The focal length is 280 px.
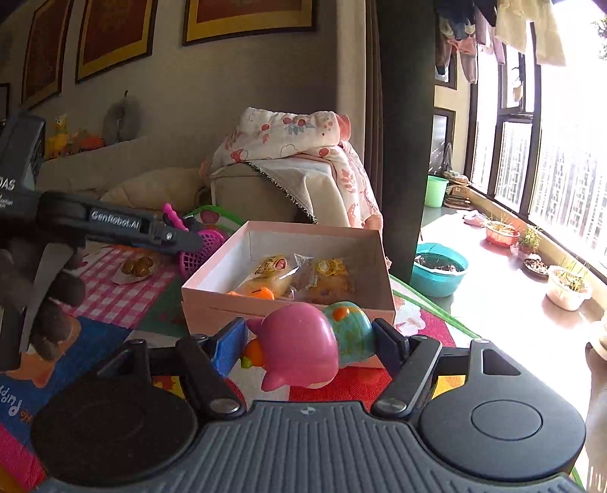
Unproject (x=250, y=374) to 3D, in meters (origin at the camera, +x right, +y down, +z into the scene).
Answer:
(-0.053, 0.110, 0.241)

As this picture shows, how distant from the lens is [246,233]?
1.350ft

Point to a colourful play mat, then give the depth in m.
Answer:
[114,341], 0.258 m

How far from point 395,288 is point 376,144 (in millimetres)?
624

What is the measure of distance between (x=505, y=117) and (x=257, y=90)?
8.431 feet

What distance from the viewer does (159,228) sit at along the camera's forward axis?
0.181 m

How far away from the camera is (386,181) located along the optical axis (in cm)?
100.7

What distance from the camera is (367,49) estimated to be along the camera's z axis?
0.705m

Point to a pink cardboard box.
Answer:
(215,312)

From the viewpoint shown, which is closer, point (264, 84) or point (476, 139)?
point (264, 84)

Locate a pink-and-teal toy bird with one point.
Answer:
[304, 345]

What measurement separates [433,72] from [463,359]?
1.139m

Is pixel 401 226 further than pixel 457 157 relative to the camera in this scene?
No

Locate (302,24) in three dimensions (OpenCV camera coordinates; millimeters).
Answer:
(-26, -1110, 1017)

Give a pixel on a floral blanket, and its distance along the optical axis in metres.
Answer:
[296, 140], 0.570 metres

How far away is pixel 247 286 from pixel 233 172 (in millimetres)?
311

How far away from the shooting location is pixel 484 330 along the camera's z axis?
108.4cm

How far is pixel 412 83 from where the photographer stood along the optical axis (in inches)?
33.29

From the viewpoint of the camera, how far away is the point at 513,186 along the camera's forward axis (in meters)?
2.266

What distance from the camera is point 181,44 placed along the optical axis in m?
1.082

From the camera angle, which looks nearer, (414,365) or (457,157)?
(414,365)
